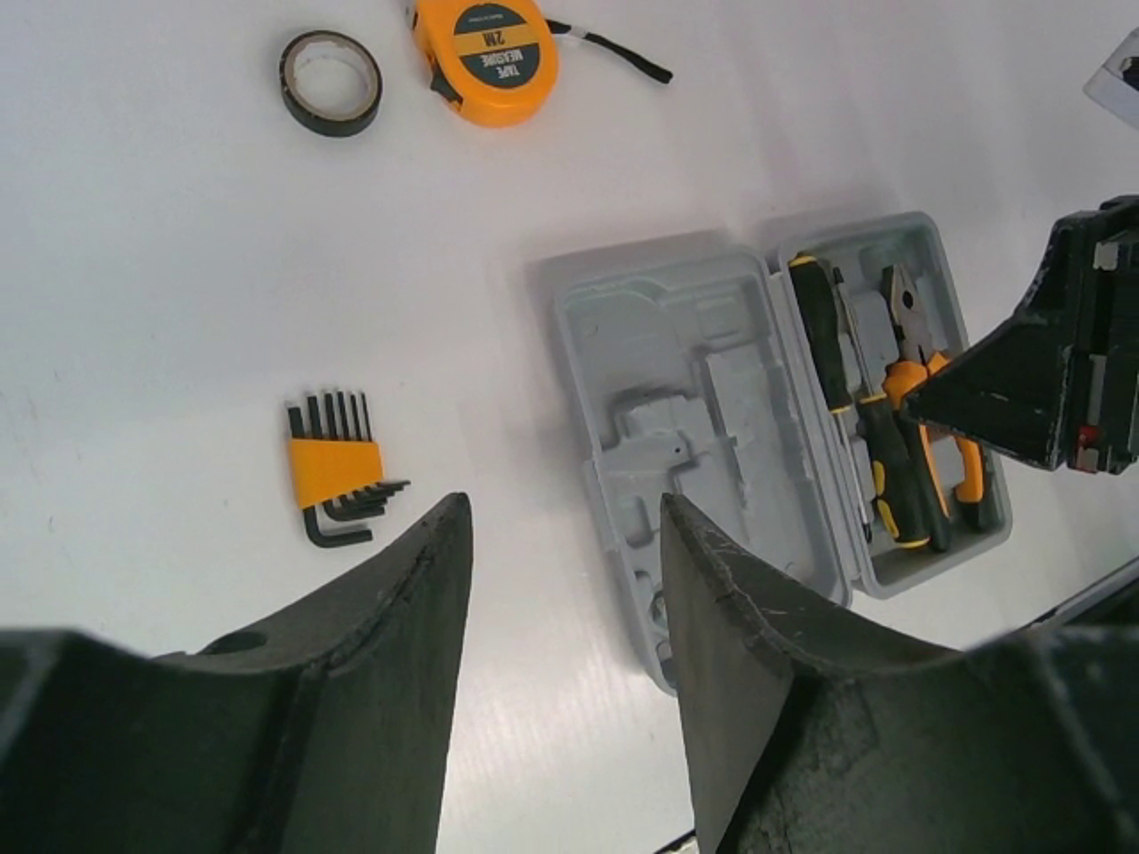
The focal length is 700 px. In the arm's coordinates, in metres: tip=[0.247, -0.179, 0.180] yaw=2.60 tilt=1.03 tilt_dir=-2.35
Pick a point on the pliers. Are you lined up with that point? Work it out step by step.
Pliers: at (922, 360)
Going straight down, the gripper lands at: (432, 508)
Offset right in the picture: about 0.272 m
Offset up in the picture: about 0.082 m
Picture right, in the arm's axes = (cos(yaw), sin(yaw)) = (cos(2.60), sin(2.60)) = (-0.857, 0.516)
Picture up, in the arm's axes = (-sin(yaw), cos(yaw)) = (-0.516, -0.857)
Move = offset right * picture right + offset up * picture up = 0.272 * (-0.857, 0.516) + 0.082 * (-0.516, -0.857) = (-0.275, 0.070) m
New position = tip + move = (0.247, -0.179) + (-0.275, 0.070) = (-0.028, -0.109) m
Length of the move = sqrt((-0.275)^2 + 0.070^2) = 0.284 m
Lined up (within 0.02 m)? 0.284 >= 0.02, so no
